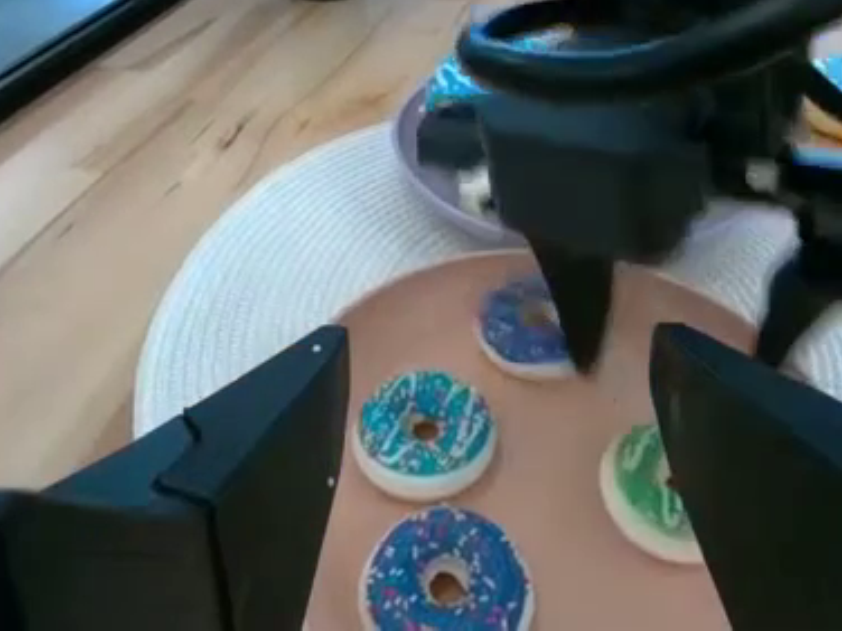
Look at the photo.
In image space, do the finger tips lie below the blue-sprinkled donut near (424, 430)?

No

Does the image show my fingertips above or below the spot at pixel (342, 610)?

Above

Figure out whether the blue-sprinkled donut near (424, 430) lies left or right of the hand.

Left

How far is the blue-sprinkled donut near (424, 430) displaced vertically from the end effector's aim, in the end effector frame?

Down by 0.091 m

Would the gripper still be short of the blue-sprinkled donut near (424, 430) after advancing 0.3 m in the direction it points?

No

